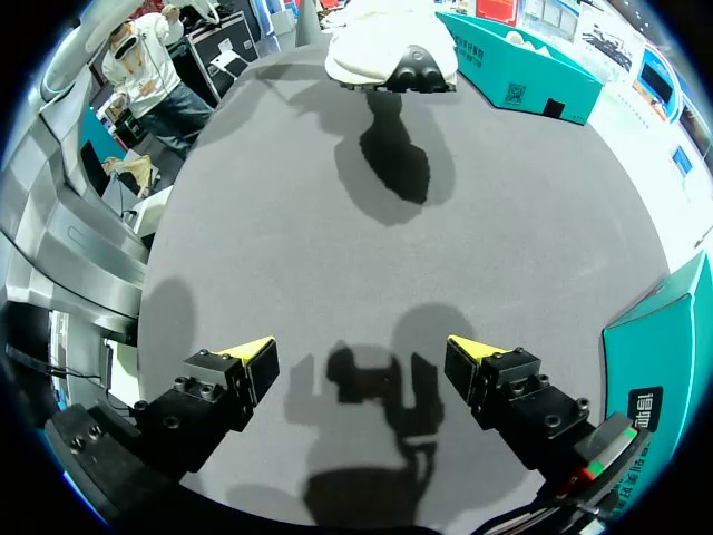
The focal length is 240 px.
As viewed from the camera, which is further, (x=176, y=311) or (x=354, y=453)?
(x=176, y=311)

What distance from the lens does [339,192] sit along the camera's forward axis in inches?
10.52

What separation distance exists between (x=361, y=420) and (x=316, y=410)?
40 mm

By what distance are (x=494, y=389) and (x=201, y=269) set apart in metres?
0.309

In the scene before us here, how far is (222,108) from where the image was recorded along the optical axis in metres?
0.437

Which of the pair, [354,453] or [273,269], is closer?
[354,453]

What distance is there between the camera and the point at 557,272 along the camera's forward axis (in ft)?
0.641

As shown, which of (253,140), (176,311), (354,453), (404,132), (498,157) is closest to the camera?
(354,453)

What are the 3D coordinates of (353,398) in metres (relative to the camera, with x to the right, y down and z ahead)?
(-0.007, 0.122, 0.177)

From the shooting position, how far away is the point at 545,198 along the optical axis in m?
0.234

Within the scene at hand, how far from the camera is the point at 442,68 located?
0.106m

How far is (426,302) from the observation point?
0.205 metres

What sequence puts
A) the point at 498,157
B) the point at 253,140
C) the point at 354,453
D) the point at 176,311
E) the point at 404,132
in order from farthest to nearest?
the point at 253,140 > the point at 404,132 > the point at 498,157 > the point at 176,311 > the point at 354,453

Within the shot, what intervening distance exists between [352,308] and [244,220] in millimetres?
176

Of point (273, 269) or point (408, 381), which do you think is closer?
point (408, 381)

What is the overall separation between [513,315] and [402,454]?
0.535 feet

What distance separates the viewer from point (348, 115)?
336 mm

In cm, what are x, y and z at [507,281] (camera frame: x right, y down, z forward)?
(14.5, 2.5, 20.2)

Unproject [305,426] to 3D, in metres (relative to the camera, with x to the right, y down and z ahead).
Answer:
(-0.050, 0.153, 0.168)

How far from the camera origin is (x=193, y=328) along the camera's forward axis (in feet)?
0.708

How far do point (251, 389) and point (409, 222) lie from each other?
20.9cm

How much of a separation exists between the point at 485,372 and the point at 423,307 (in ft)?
0.443

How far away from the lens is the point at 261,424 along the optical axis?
0.170 meters
